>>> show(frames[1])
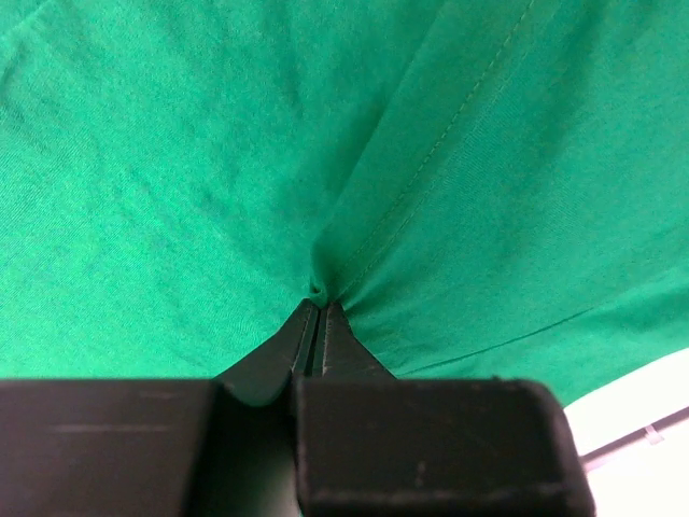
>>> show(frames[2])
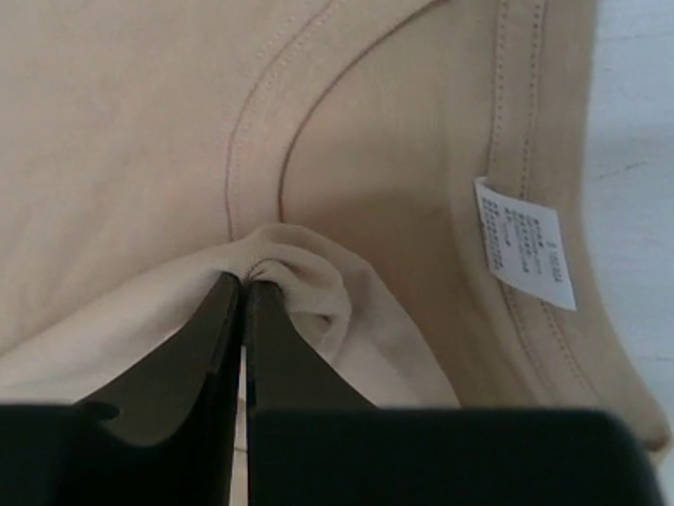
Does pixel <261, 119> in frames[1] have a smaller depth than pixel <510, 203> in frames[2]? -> yes
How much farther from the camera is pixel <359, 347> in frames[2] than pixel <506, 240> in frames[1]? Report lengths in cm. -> 3.3 centimetres
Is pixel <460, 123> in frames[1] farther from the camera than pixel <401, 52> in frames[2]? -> no
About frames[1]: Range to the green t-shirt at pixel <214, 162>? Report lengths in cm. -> 14.7 centimetres
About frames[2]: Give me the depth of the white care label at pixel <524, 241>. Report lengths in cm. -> 18.7 centimetres
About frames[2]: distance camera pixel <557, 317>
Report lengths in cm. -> 20.1 centimetres
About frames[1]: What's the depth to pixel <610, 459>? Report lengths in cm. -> 26.7 centimetres
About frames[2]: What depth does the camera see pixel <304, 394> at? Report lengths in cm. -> 8.3 centimetres
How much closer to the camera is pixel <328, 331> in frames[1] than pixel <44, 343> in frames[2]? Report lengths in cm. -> 13.8 centimetres
